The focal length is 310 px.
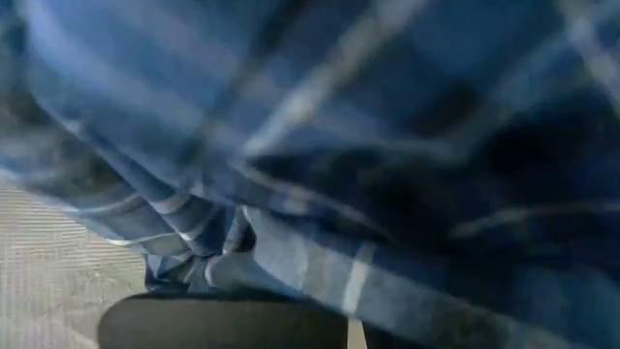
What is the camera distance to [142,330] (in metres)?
0.036

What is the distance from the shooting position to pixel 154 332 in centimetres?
3.6

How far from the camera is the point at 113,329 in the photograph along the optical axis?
0.036 meters
